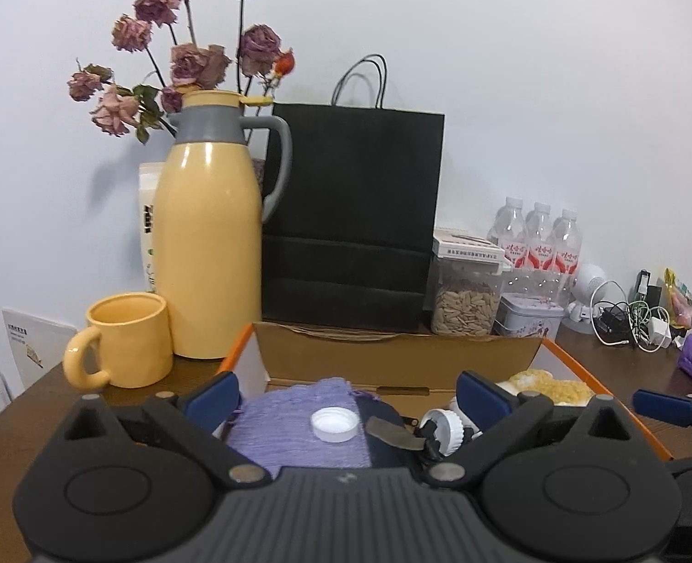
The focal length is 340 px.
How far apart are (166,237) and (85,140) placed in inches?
20.64

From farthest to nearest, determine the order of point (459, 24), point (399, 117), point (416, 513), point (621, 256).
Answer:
point (621, 256) > point (459, 24) > point (399, 117) > point (416, 513)

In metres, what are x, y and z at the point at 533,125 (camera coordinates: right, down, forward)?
(0.353, -0.297, 0.527)

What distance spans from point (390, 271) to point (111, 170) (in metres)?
0.614

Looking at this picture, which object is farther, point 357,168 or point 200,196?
point 357,168

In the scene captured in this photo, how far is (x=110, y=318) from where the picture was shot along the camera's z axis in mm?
328

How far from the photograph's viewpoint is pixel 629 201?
0.548 m

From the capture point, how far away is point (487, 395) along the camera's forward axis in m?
0.111

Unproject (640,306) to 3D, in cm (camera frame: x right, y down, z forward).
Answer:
(64.7, 5.0, 54.5)

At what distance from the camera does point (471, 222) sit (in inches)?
23.14

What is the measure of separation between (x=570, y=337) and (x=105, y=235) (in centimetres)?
97.4

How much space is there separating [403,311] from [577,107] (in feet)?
1.805

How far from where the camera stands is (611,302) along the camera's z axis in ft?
1.781

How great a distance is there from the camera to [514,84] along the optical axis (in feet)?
1.665

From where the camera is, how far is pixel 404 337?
1.107ft

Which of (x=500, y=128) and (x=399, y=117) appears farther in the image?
(x=500, y=128)

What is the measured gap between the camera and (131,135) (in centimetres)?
56.2

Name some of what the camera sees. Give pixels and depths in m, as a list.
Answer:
- white bottle cap [334, 424]: 0.203 m
- yellow mug [125, 341]: 0.286 m
- black paper bag [355, 212]: 0.482 m
- purple cloth [295, 427]: 0.209 m
- yellow thermos [209, 239]: 0.349 m
- cardboard box [396, 355]: 0.343 m
